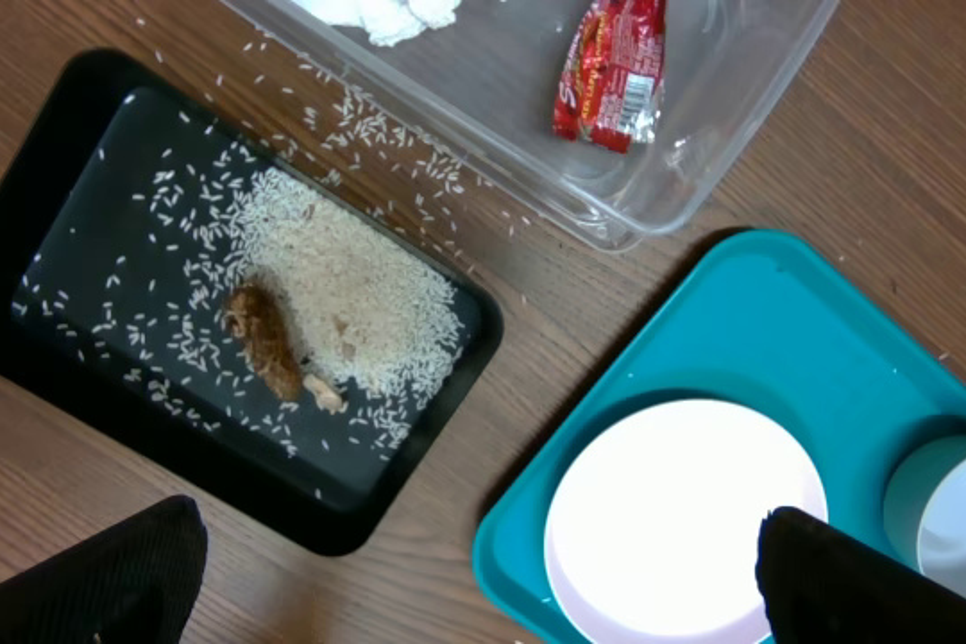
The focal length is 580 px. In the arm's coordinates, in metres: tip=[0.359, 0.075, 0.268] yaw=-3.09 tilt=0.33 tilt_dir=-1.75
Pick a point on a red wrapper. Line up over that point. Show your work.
Red wrapper: pixel (612, 72)
Going straight down, the gripper lands at: (451, 320)
Error right in the image ≈ 0.087 m
Error up in the image ≈ 0.143 m
Image right, in the arm's axes = (cos(yaw), sin(yaw)) = (cos(-3.09), sin(-3.09)) = (-0.999, -0.052)
Image up, in the arm's axes = (-sin(yaw), cos(yaw)) = (0.052, -0.999)
Move = error right × image right + error up × image up = 0.087 × (-0.999, -0.052) + 0.143 × (0.052, -0.999) = (-0.079, -0.147) m
New position = tip + move = (0.359, 0.075) + (-0.079, -0.147) = (0.280, -0.072) m
Length of the move = √((-0.079)² + (-0.147)²) = 0.167 m
Lined up already (within 0.02 m)? 0.167 ≥ 0.02, so no
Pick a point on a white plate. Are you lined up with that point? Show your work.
White plate: pixel (671, 489)
Going straight down, the gripper lands at: (451, 320)
Error right in the image ≈ 0.146 m
Error up in the image ≈ -0.114 m
Image right, in the arm's axes = (cos(yaw), sin(yaw)) = (cos(-3.09), sin(-3.09)) = (-0.999, -0.052)
Image up, in the arm's axes = (-sin(yaw), cos(yaw)) = (0.052, -0.999)
Move = error right × image right + error up × image up = 0.146 × (-0.999, -0.052) + (-0.114) × (0.052, -0.999) = (-0.152, 0.106) m
New position = tip + move = (0.359, 0.075) + (-0.152, 0.106) = (0.207, 0.181) m
Length of the move = √((-0.152)² + 0.106²) = 0.185 m
Lined up (within 0.02 m)? 0.185 ≥ 0.02, so no
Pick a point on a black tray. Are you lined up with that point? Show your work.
Black tray: pixel (63, 222)
Going straight down, the gripper lands at: (451, 320)
Error right in the image ≈ -0.229 m
Error up in the image ≈ 0.057 m
Image right, in the arm's axes = (cos(yaw), sin(yaw)) = (cos(-3.09), sin(-3.09)) = (-0.999, -0.052)
Image up, in the arm's axes = (-sin(yaw), cos(yaw)) = (0.052, -0.999)
Move = error right × image right + error up × image up = -0.229 × (-0.999, -0.052) + 0.057 × (0.052, -0.999) = (0.232, -0.045) m
New position = tip + move = (0.359, 0.075) + (0.232, -0.045) = (0.591, 0.030) m
Length of the move = √(0.232² + (-0.045)²) = 0.236 m
Lined up (within 0.02 m)? 0.236 ≥ 0.02, so no
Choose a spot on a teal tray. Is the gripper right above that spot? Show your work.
Teal tray: pixel (766, 338)
Going straight down, the gripper lands at: (451, 320)
Error right in the image ≈ 0.205 m
Error up in the image ≈ -0.012 m
Image right, in the arm's axes = (cos(yaw), sin(yaw)) = (cos(-3.09), sin(-3.09)) = (-0.999, -0.052)
Image up, in the arm's axes = (-sin(yaw), cos(yaw)) = (0.052, -0.999)
Move = error right × image right + error up × image up = 0.205 × (-0.999, -0.052) + (-0.012) × (0.052, -0.999) = (-0.205, 0.001) m
New position = tip + move = (0.359, 0.075) + (-0.205, 0.001) = (0.154, 0.076) m
Length of the move = √((-0.205)² + 0.001²) = 0.205 m
Lined up (within 0.02 m)? 0.205 ≥ 0.02, so no
